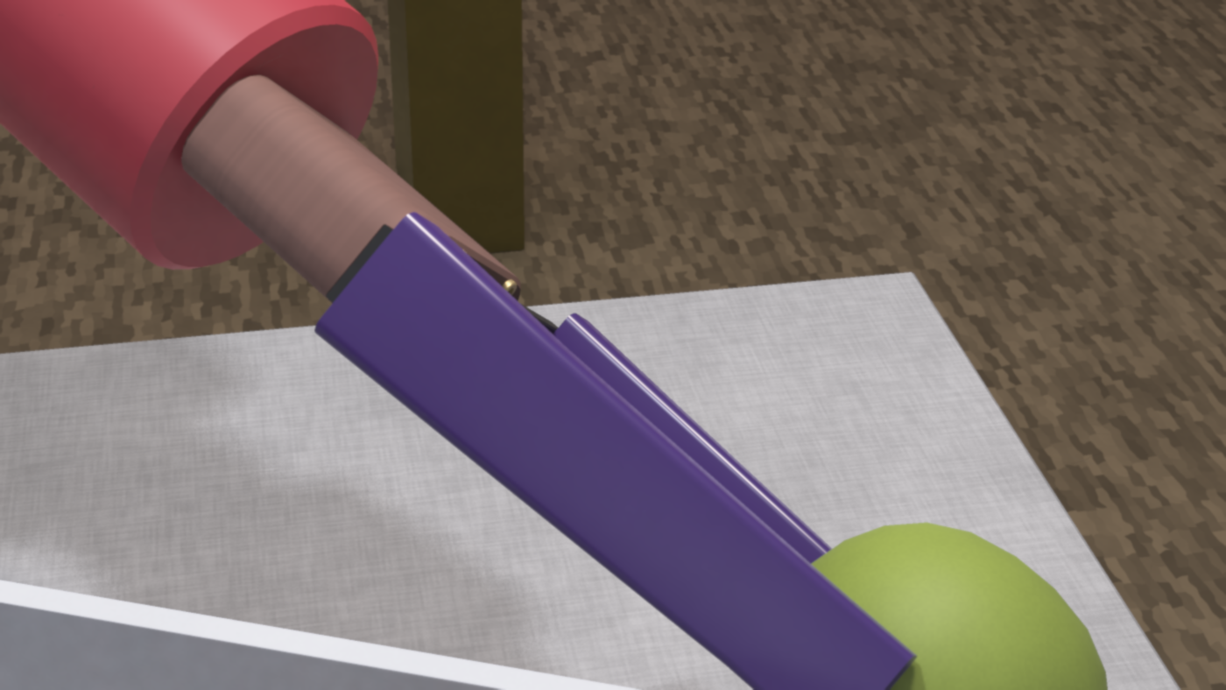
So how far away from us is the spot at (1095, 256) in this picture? 218.7 centimeters
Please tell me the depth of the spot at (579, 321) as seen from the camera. 45.5 centimeters
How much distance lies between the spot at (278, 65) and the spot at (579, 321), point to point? 9.4 centimeters
